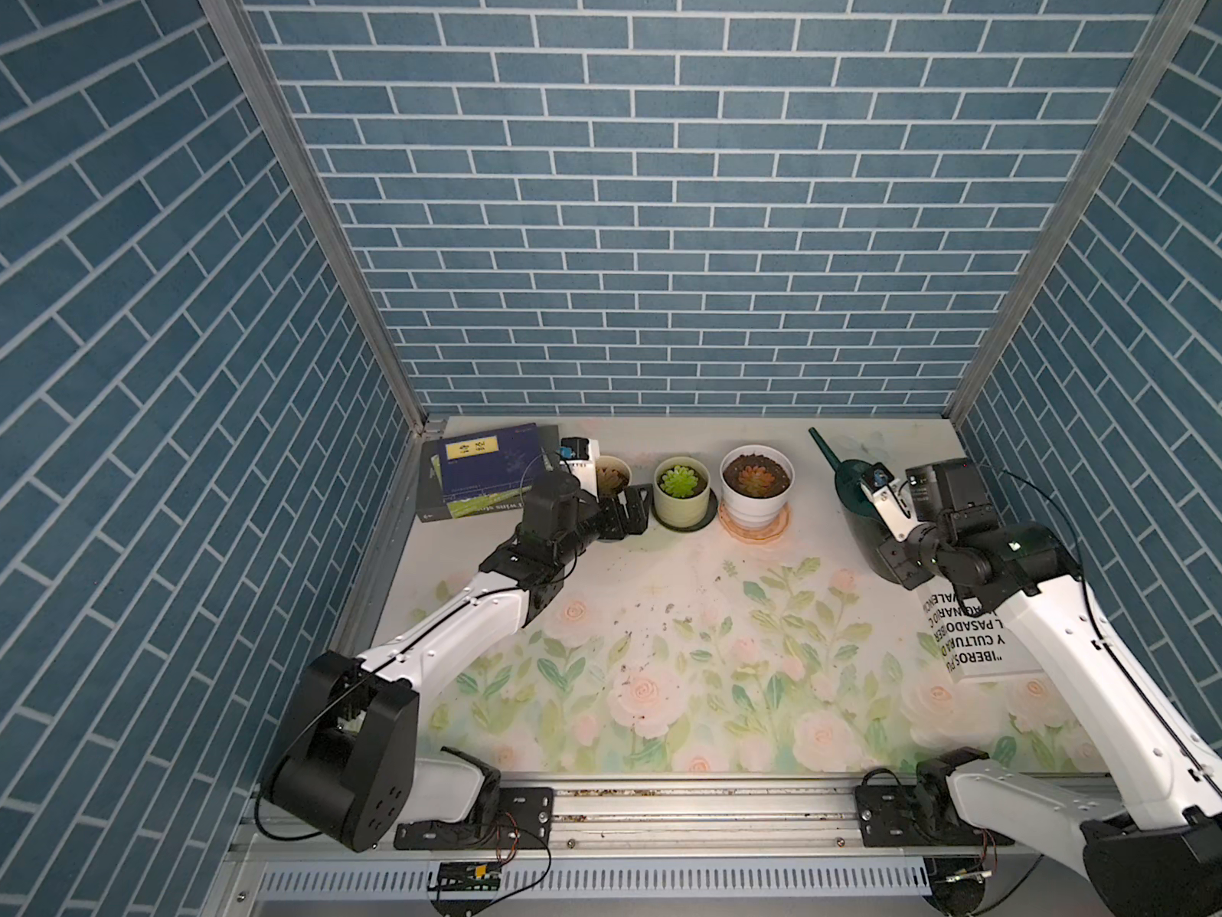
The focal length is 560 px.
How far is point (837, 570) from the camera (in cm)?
100.0
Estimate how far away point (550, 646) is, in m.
0.91
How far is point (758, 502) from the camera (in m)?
0.99
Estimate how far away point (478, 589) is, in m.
0.58
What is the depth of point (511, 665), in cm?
88.9
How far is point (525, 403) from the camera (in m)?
1.25
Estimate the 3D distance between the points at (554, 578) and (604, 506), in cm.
14.0
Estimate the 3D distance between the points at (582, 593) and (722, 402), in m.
0.54
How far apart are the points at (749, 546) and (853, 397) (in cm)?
44.7
